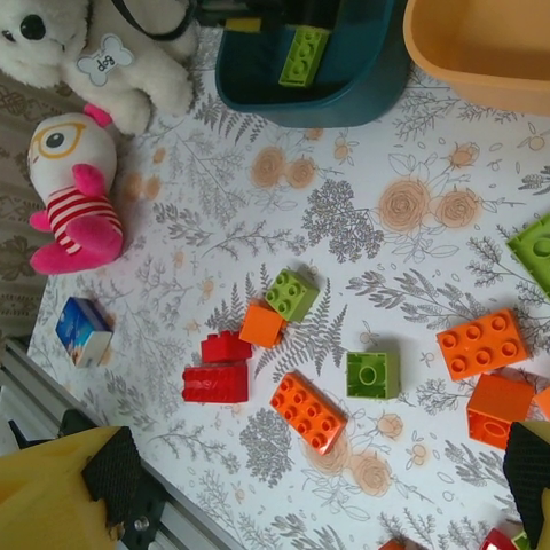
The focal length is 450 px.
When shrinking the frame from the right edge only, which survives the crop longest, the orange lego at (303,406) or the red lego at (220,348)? The red lego
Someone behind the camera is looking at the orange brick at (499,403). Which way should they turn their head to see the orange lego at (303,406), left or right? Left
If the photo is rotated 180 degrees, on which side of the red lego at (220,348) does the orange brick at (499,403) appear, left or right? Left
